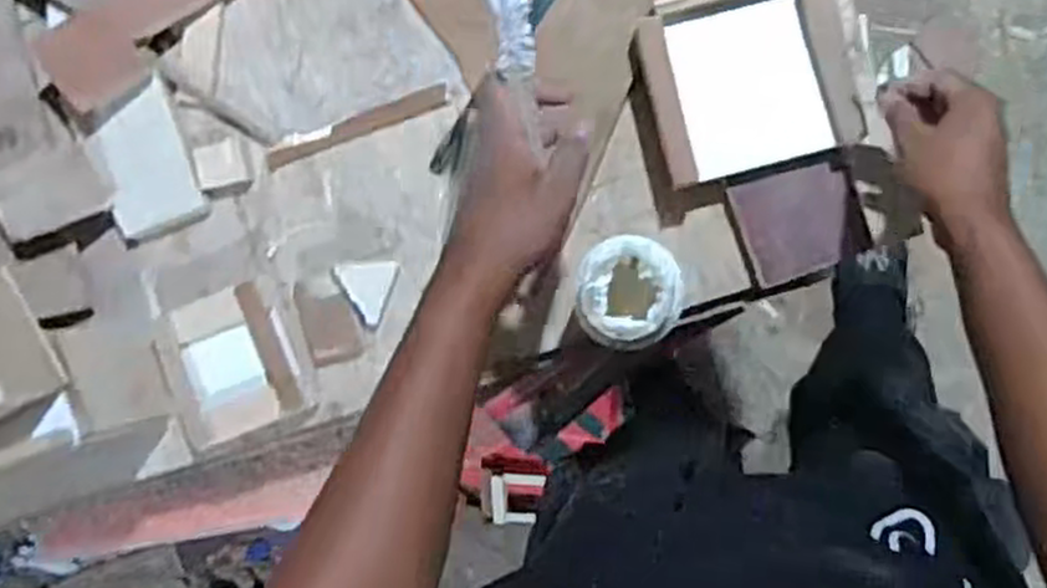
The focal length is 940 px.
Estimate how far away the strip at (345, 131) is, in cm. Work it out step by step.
Opposite edges: (264, 159), (448, 92)
Physical span: about 15.7 cm
Span in the image = sqrt((448 - 264)^2 + (159 - 92)^2) = 196 px
Depth = focal length * physical span / span in the image = 940 * 15.7 / 196 = 75.3 cm
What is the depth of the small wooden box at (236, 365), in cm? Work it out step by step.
Opposite edges: (206, 295), (255, 434)
Physical span: about 11.6 cm
Span in the image = sqrt((255 - 206)^2 + (434 - 295)^2) = 147 px
Depth = focal length * physical span / span in the image = 940 * 11.6 / 147 = 74.2 cm
